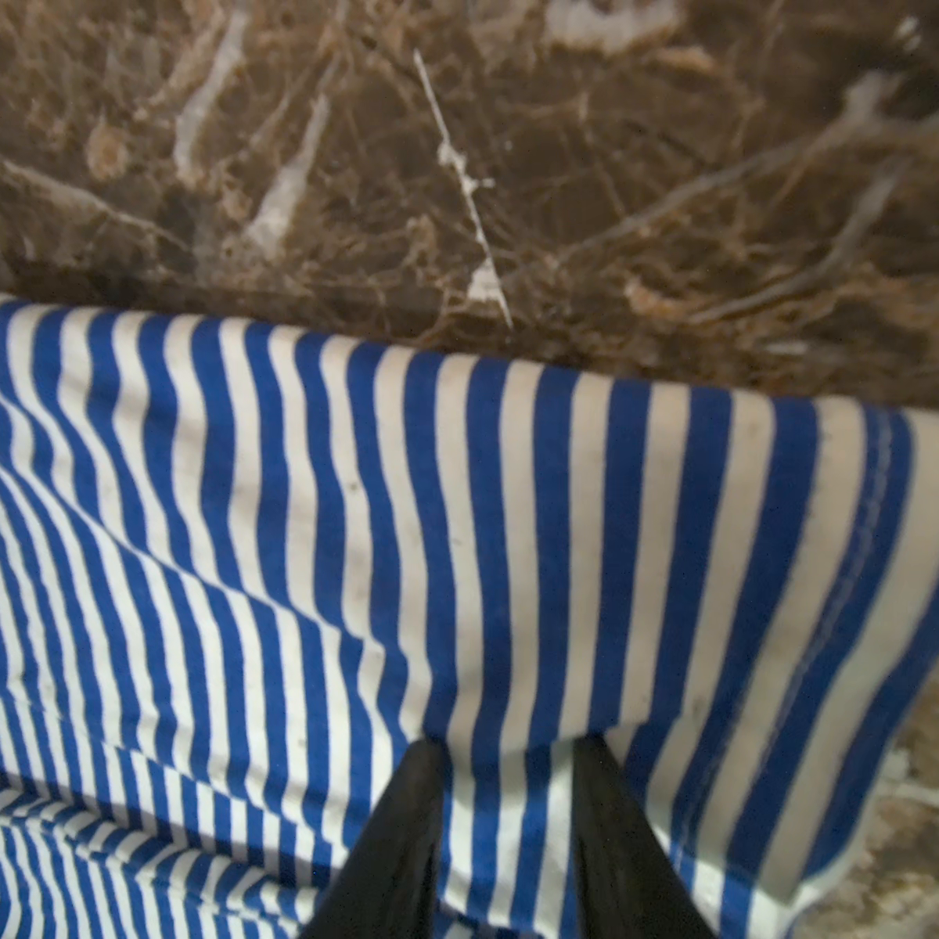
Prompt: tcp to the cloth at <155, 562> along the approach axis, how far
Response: 2.3 cm

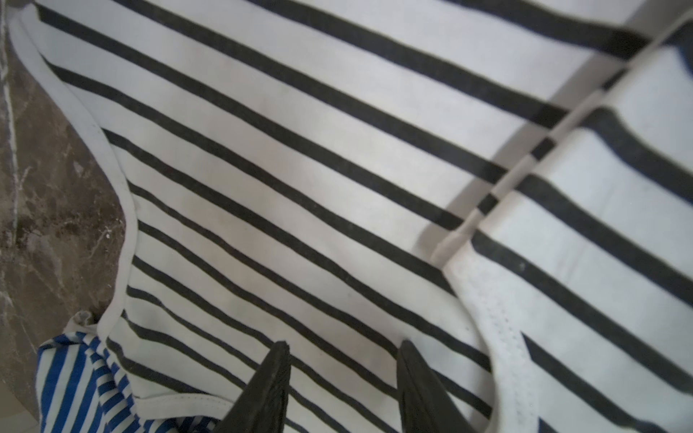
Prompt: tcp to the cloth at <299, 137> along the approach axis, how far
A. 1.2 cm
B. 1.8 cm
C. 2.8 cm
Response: C. 2.8 cm

